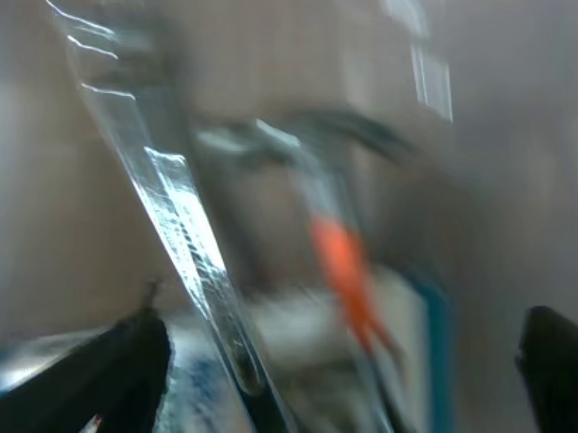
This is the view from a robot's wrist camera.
(1) Estimate the distance between the camera and the shiny wrench at column 164, row 193. No need to be exact.
Solution: about 15 cm
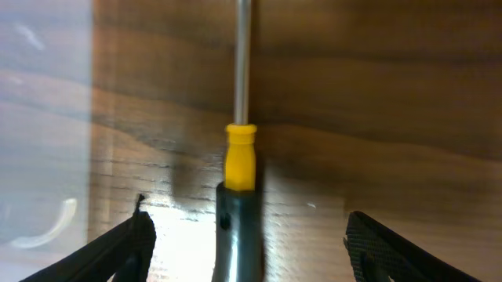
(2) Estimate the distance between the camera and the screwdriver. No need to be exact.
Solution: about 9 cm
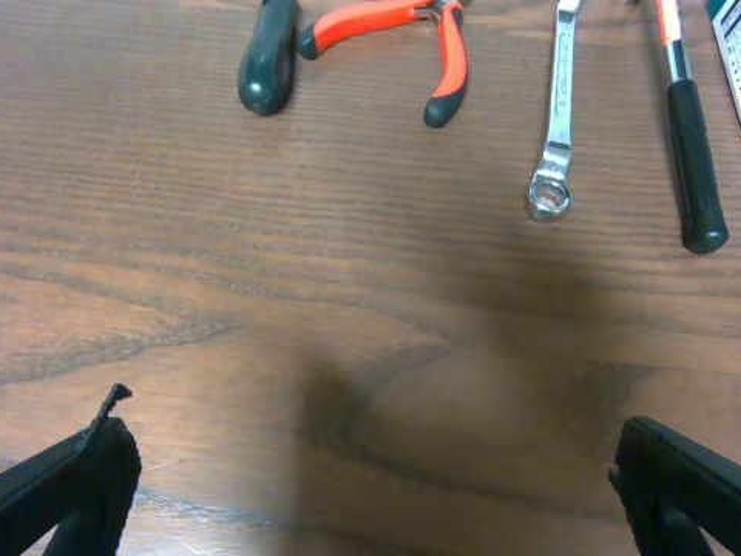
(3) Estimate the distance between the camera and the hammer at column 687, row 139. No need to be exact.
Solution: about 22 cm
